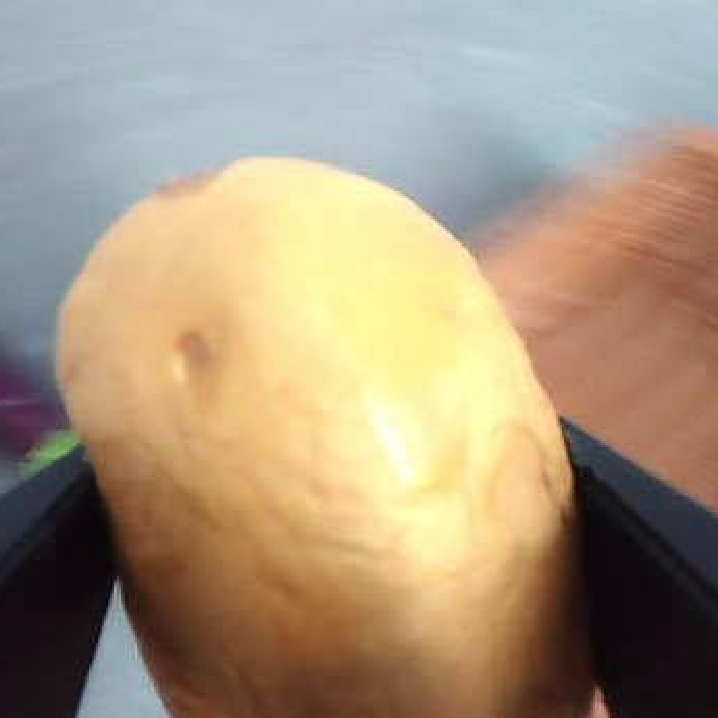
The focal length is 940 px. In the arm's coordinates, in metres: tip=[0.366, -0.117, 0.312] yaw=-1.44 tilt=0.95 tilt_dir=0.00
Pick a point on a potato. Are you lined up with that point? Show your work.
Potato: at (315, 421)
Going straight down, the gripper lands at: (337, 452)
Error right in the image ≈ -0.010 m
Error up in the image ≈ -0.016 m (as if seen from straight overhead; perspective puts the point's pixel above the landing spot)
Image right, in the arm's axes = (cos(yaw), sin(yaw)) = (cos(-1.44), sin(-1.44)) = (0.130, -0.991)
Image up, in the arm's axes = (-sin(yaw), cos(yaw)) = (0.991, 0.130)
Move = error right × image right + error up × image up = -0.010 × (0.130, -0.991) + (-0.016) × (0.991, 0.130) = (-0.017, 0.008) m
New position = tip + move = (0.366, -0.117) + (-0.017, 0.008) = (0.349, -0.109) m
Length of the move = √((-0.017)² + 0.008²) = 0.019 m
Lined up (within 0.02 m)? 0.019 < 0.02, so yes
